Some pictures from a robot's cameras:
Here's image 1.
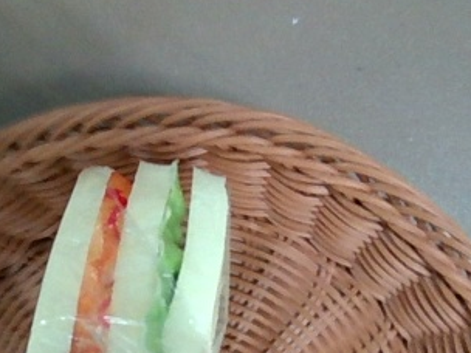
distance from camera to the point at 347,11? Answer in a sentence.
The point at 347,11 appears at a camera distance of 260 mm.
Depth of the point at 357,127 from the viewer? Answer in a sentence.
From the viewpoint of this photo, the point at 357,127 is 258 mm away.
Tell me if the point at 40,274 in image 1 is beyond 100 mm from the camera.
Yes
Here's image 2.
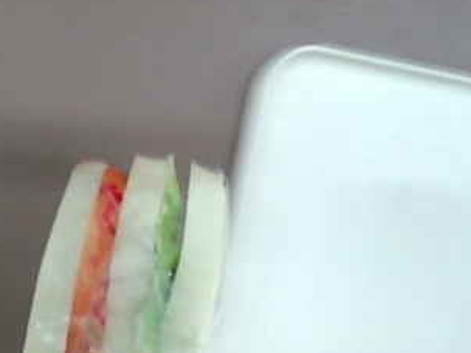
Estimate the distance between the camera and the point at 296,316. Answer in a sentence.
Relative to the camera, the point at 296,316 sits at a depth of 402 mm.
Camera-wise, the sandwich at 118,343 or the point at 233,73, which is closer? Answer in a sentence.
When the sandwich at 118,343 and the point at 233,73 are compared by distance to the camera, the closer is the sandwich at 118,343.
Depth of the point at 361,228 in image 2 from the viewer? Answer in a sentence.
The point at 361,228 in image 2 has a depth from the camera of 395 mm.
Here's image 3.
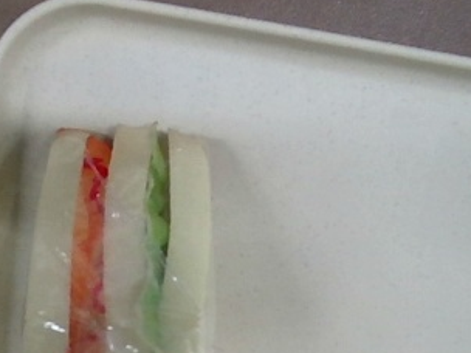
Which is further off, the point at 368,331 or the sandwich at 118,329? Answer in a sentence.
Of the point at 368,331 and the sandwich at 118,329, the more remote from the camera is the point at 368,331.
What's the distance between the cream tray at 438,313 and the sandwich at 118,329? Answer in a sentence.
The direct distance between the cream tray at 438,313 and the sandwich at 118,329 works out to 129 mm.
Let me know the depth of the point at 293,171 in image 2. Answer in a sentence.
The distance from the camera to the point at 293,171 in image 2 is 387 mm.
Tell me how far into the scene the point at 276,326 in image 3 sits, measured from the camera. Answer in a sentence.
The estimated depth of the point at 276,326 in image 3 from the camera is 208 mm.
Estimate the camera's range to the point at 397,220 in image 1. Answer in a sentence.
The distance between the lens and the point at 397,220 in image 1 is 204 mm.
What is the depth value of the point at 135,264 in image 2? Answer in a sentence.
Seen from the camera, the point at 135,264 in image 2 lies at a depth of 142 mm.
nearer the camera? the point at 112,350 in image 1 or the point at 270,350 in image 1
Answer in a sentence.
For the point at 112,350 in image 1 versus the point at 270,350 in image 1, closer to the camera is the point at 112,350 in image 1.
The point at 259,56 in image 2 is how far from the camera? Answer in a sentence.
The estimated depth of the point at 259,56 in image 2 from the camera is 380 mm.
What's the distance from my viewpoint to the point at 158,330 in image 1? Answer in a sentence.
The distance between the lens and the point at 158,330 in image 1 is 127 mm.
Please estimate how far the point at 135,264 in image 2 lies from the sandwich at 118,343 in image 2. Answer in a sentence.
The direct distance between the point at 135,264 in image 2 and the sandwich at 118,343 in image 2 works out to 21 mm.
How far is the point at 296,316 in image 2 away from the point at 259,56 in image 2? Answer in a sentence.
The point at 296,316 in image 2 and the point at 259,56 in image 2 sit about 170 mm from each other.
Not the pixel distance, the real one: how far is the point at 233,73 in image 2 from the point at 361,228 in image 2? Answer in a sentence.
Measured in 3D, the distance from the point at 233,73 in image 2 to the point at 361,228 in image 2 is 128 mm.
